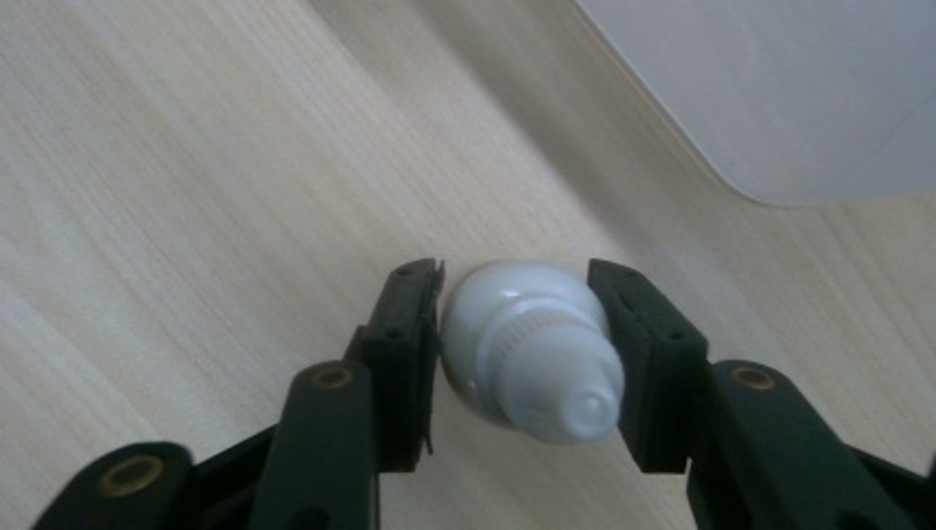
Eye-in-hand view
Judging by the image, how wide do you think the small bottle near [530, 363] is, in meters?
0.030 m.
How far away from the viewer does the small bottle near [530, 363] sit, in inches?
2.9 in.
